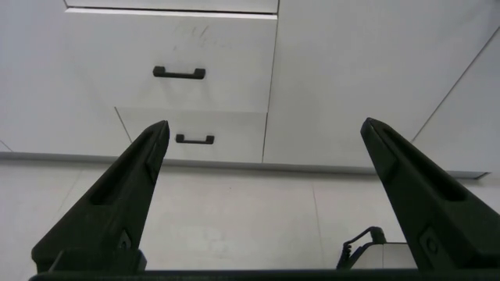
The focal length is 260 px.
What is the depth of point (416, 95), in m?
0.56
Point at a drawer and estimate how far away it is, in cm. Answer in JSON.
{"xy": [123, 42], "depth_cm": 47.0}
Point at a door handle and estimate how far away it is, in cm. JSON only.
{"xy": [160, 72], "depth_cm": 49.5}
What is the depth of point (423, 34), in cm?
46.3
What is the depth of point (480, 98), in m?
0.57
